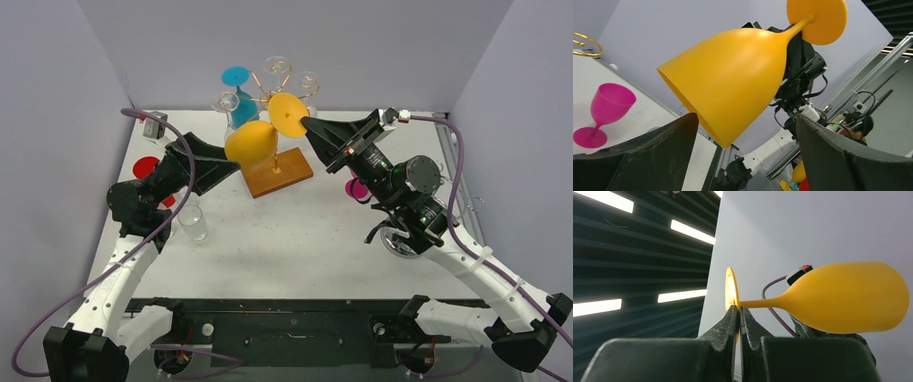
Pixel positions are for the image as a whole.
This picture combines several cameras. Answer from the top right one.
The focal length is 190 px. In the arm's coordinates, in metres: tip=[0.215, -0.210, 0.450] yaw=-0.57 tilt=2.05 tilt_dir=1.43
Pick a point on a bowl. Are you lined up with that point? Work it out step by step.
Bowl: at (735, 75)
Spot straight below the gripper: (746, 116)
Offset right in the picture ≈ -0.027 m
Offset up in the picture ≈ -0.016 m (measured parallel to the ground, though from here the point appears above the landing spot)
Picture right, in the arm's axes = (cos(yaw), sin(yaw)) = (cos(-0.57), sin(-0.57)) = (0.842, -0.540)
Picture up, in the arm's axes = (-sin(yaw), cos(yaw)) = (0.540, 0.842)
Move = offset right × picture right + offset up × picture up = -0.027 × (0.842, -0.540) + (-0.016) × (0.540, 0.842) = (-0.031, 0.001) m
Target = tip + move = (0.215, -0.210) + (-0.031, 0.001) = (0.184, -0.209) m
Distance to move = √((-0.031)² + 0.001²) = 0.031 m
Lined up (within 0.02 m)? 0.031 ≥ 0.02, so no
